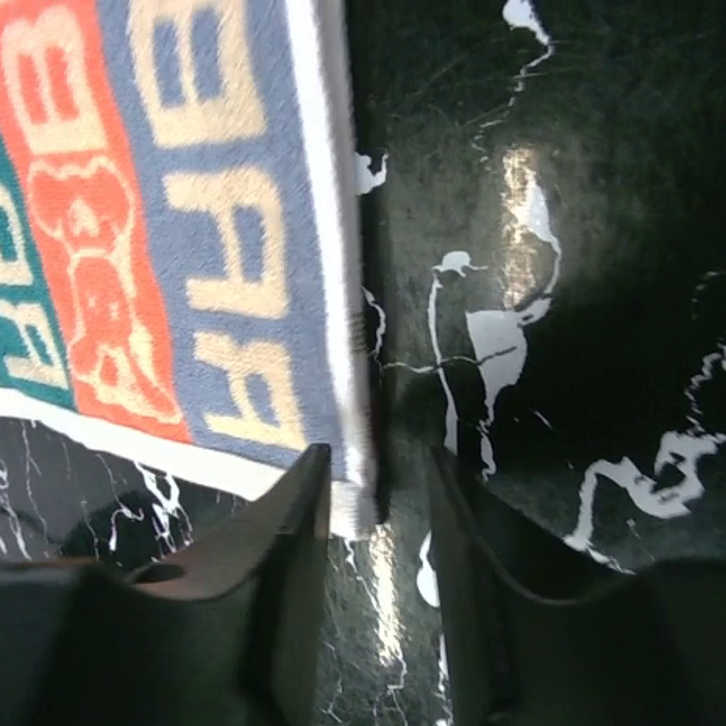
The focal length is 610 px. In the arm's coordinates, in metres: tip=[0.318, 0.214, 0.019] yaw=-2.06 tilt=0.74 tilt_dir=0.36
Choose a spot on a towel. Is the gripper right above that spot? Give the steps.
Towel: at (121, 238)
Going straight down, the gripper lands at: (402, 443)
Gap right in the image ≈ -0.092 m
Gap up in the image ≈ 0.046 m
Image right, in the arm's axes = (cos(yaw), sin(yaw)) = (cos(-2.06), sin(-2.06)) = (-0.470, -0.883)
Image up, in the arm's axes = (-sin(yaw), cos(yaw)) = (0.883, -0.470)
Move = gap right * image right + gap up * image up = -0.092 * (-0.470, -0.883) + 0.046 * (0.883, -0.470) = (0.084, 0.060) m
Goal = tip + move = (0.318, 0.214) + (0.084, 0.060) = (0.402, 0.274) m
Distance to move = sqrt(0.084^2 + 0.060^2) = 0.103 m
Lined up (within 0.02 m)? 0.103 >= 0.02, so no
